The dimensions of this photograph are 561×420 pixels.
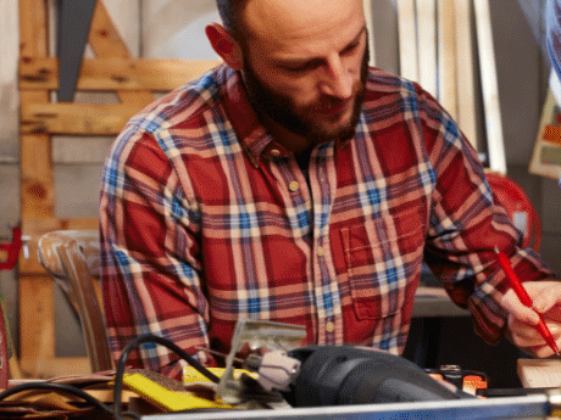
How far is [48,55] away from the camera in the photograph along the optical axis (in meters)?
4.05

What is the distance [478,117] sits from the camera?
167 inches

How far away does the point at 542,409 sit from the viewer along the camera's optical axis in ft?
2.57

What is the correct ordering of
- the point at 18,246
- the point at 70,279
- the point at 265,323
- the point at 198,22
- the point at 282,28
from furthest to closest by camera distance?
the point at 198,22 → the point at 18,246 → the point at 70,279 → the point at 282,28 → the point at 265,323

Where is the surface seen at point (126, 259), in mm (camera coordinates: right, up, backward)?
(-255, -82, -1651)

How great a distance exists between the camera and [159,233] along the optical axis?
167 cm

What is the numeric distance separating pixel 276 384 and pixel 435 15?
136 inches

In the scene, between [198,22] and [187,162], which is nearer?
[187,162]

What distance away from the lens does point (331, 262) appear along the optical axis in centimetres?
175

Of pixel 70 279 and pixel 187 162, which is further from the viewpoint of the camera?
pixel 70 279

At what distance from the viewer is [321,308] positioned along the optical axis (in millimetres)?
1737

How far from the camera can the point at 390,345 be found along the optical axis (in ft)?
5.96

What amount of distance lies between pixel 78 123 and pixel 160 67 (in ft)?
1.32

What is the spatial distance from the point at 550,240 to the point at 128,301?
2.98 meters

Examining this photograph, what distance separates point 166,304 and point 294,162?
1.16ft

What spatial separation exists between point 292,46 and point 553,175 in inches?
113

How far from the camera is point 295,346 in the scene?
42.2 inches

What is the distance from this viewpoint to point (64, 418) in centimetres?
109

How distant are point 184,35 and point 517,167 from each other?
157 centimetres

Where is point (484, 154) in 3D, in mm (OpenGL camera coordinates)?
(911, 250, -4271)

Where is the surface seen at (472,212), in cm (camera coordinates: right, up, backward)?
(37, 0, -187)

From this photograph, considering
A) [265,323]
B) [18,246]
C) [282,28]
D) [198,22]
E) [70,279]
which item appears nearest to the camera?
[265,323]

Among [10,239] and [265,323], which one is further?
[10,239]
